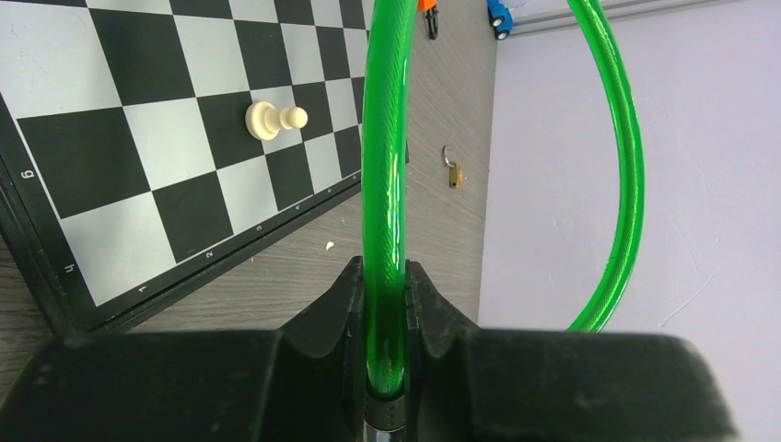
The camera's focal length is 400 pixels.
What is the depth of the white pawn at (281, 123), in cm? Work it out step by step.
Physical size ≈ 3.1 cm
Edge pixels: (245, 117), (301, 127)
Size in pixels = √((301 - 245)² + (127 - 117)²) = 57 px
Depth = focal length × physical size / size in pixels = 400 × 3.1 / 57 = 21.8 cm
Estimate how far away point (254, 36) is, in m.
0.22
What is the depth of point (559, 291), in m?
0.74
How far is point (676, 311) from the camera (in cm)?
66.2
